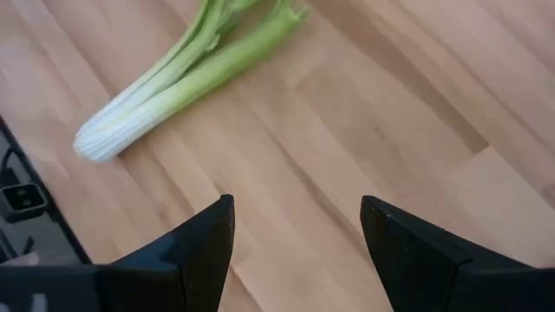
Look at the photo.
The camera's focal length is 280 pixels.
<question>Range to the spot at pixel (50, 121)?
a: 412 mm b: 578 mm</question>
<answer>a</answer>
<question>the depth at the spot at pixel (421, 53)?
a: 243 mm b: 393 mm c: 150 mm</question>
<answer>a</answer>
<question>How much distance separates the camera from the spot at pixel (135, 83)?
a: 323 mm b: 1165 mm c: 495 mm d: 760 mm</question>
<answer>a</answer>
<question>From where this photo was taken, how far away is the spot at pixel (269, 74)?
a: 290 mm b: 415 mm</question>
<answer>a</answer>
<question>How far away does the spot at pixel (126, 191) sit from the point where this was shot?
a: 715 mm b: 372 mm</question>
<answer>b</answer>
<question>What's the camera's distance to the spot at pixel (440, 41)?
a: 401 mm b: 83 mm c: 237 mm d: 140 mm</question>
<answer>c</answer>
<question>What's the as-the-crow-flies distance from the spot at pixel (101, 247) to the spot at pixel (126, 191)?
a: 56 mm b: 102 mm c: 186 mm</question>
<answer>b</answer>
